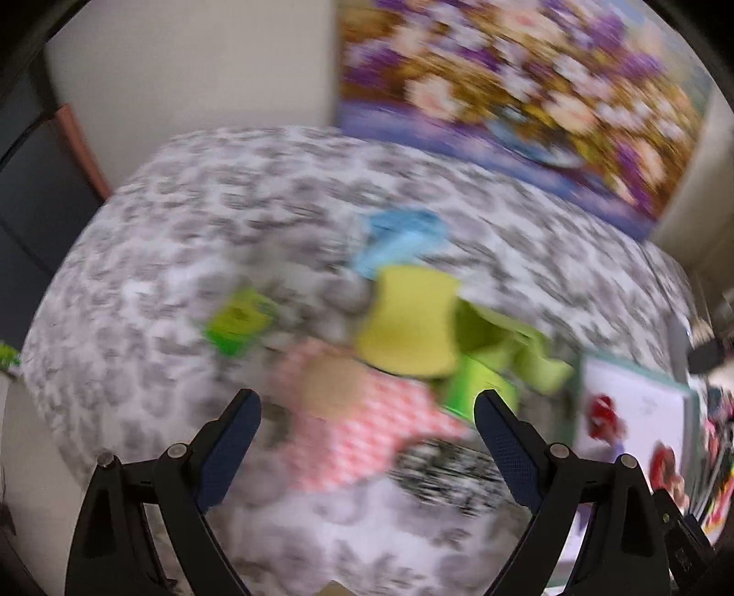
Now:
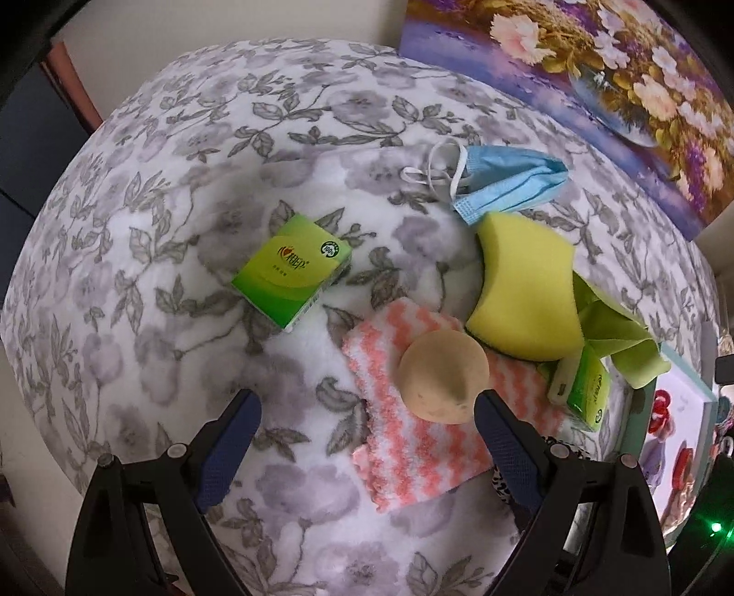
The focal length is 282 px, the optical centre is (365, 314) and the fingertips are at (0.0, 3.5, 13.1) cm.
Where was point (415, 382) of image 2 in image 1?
[306, 391]
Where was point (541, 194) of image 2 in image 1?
[424, 245]
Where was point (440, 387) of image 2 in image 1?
[325, 397]
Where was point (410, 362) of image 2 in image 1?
[305, 378]
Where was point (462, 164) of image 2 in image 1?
[366, 232]
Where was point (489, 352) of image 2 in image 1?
[378, 373]
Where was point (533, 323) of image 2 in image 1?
[412, 348]
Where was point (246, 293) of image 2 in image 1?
[214, 339]
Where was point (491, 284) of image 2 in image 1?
[370, 322]
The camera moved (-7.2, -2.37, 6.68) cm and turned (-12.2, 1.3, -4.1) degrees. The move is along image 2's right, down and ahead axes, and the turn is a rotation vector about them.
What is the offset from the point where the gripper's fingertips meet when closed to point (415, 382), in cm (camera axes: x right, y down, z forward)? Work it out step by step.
Match in image 1: (306, 391)
Lens distortion: small
With the camera's turn undone = (306, 391) rotated by (12.2, -1.3, 4.1) degrees = (298, 325)
Disparity in x = 298 − 415 = -117 px
Pixels from centre = 298 − 365 = -67 px
Depth = (focal length × move right − pixels from centre × move ahead) ÷ disparity = (282 × (-7.2) − (-67) × 6.68) ÷ (-117) = (-2030.4 − (-447.56)) ÷ (-117) = -1582.84 ÷ (-117) = 13.5 cm
Right of the camera = (x − centre x) × depth ÷ focal length = (415 − 365) × 13.5 ÷ 282 = 2.4 cm
Down from the camera = (y − centre y) × depth ÷ focal length = (382 − 314) × 13.5 ÷ 282 = 3.3 cm
Offset = (right, down, depth) − fingertips = (2.4, 3.3, 13.5) − (0.0, 3.5, 13.1) = (2.4, -0.2, 0.4) cm
Between the fingers? maybe
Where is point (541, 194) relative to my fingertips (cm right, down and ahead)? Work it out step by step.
Match in image 1: (424, 245)
Lens distortion: too large to triangulate
Depth by eye ≈ 15.6 cm
Right of the camera ≈ 12.3 cm
Down from the camera ≈ -8.4 cm
Offset = (right, down, depth) − fingertips = (12.3, -8.4, 15.6) − (0.0, 3.5, 13.1) = (12.3, -11.9, 2.5) cm
Between the fingers? no
